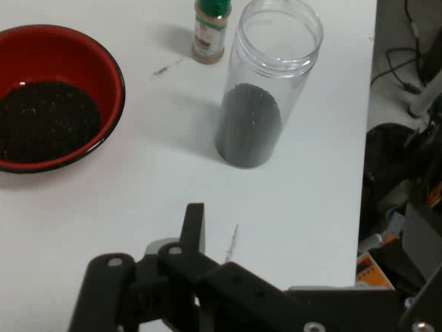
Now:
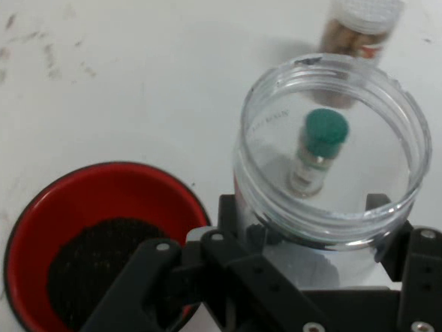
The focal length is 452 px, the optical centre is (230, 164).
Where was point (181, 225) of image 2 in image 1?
[98, 80]
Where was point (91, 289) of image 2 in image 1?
[21, 131]
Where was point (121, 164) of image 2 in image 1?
[40, 26]
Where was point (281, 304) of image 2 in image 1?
on the gripper
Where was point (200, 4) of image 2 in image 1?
out of view
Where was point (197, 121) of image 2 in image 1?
[113, 4]
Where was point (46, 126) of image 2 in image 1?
out of view
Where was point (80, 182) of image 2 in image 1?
[5, 41]
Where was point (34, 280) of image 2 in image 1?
out of view
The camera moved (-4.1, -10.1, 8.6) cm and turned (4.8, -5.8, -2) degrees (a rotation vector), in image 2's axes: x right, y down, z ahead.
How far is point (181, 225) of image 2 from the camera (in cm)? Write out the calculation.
Match in image 1: (98, 80)
Lens distortion: small
With the camera's turn undone = (98, 80) rotated by (-4.8, 5.8, 2) degrees = (150, 117)
Shift in y = 117 - 225 = -108 px
Pixels from centre = 117 - 164 = -47 px
Depth = (focal length * move down - pixels from centre * move ahead) / shift = (452 * (-10.1) - (-47) * 8.6) / (-108) = (-4565.2 - (-404.2)) / (-108) = -4161 / (-108) = 38.5 cm
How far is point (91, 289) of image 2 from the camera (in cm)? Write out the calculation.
Match in image 1: (21, 131)
Lens distortion: small
With the camera's turn undone = (21, 131) rotated by (-4.8, 5.8, 2) degrees = (75, 163)
Shift in y = 163 - 289 = -126 px
Pixels from centre = 163 - 164 = -1 px
Depth = (focal length * move down - pixels from centre * move ahead) / shift = (452 * (-10.1) - (-1) * 8.6) / (-126) = (-4565.2 - (-8.6)) / (-126) = -4556.6 / (-126) = 36.2 cm
